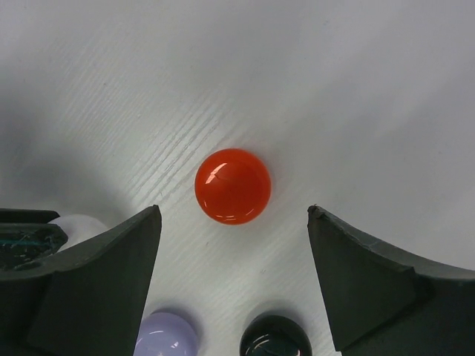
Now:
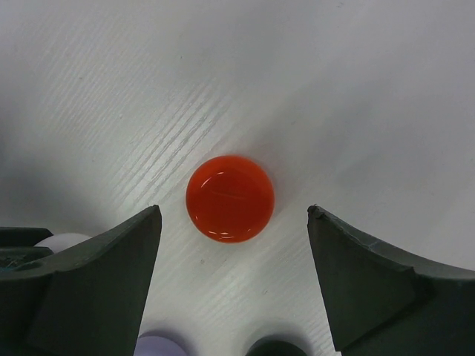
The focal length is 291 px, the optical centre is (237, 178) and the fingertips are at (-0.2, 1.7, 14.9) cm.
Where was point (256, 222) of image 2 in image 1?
[256, 206]
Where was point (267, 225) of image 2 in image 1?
[266, 208]
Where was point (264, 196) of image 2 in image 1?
[263, 184]
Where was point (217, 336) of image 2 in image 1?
[220, 312]
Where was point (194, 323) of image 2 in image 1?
[199, 301]
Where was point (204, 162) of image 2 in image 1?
[210, 155]
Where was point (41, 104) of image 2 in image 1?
[70, 106]
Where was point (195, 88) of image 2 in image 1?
[203, 92]
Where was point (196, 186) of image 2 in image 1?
[203, 176]
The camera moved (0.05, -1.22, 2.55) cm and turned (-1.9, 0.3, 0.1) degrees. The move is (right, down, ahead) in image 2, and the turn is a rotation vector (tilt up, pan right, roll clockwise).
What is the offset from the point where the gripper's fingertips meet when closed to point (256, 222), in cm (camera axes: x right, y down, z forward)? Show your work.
In image 1: (256, 206)
Lens distortion: small
With the camera's turn undone = (256, 206) rotated by (1.9, -0.3, -0.1) degrees = (254, 196)
Shift in y = 196 - 222 = -26 px
Pixels from centre = 196 - 178 = 18 px
Depth = (focal length * move down - pixels from centre * move ahead) / shift = (291 * (-1.22) - 18 * 2.55) / (-26) = (-355.02 - 45.9) / (-26) = -400.92 / (-26) = 15.4 cm
Right of the camera = (x - centre x) * depth / focal length = (256 - 237) * 15.4 / 291 = 1.0 cm
Down from the camera = (y - centre y) * depth / focal length = (222 - 178) * 15.4 / 291 = 2.3 cm
Offset = (right, down, depth) - fingertips = (1.0, 2.3, 15.4) - (-0.2, 1.7, 14.9) = (1.2, 0.6, 0.5) cm
Between the fingers? yes
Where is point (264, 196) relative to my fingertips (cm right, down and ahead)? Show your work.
In image 1: (263, 184)
Lens distortion: small
With the camera's turn undone = (263, 184) rotated by (1.9, -0.3, -0.1) degrees = (261, 174)
Shift in y = 174 - 196 = -22 px
Pixels from centre = 174 - 178 = -4 px
Depth = (focal length * move down - pixels from centre * move ahead) / shift = (291 * (-1.22) - (-4) * 2.55) / (-22) = (-355.02 - (-10.2)) / (-22) = -344.82 / (-22) = 15.7 cm
Right of the camera = (x - centre x) * depth / focal length = (264 - 237) * 15.7 / 291 = 1.5 cm
Down from the camera = (y - centre y) * depth / focal length = (196 - 178) * 15.7 / 291 = 1.0 cm
Offset = (right, down, depth) - fingertips = (1.5, 1.0, 15.7) - (-0.2, 1.7, 14.9) = (1.7, -0.7, 0.8) cm
Between the fingers? maybe
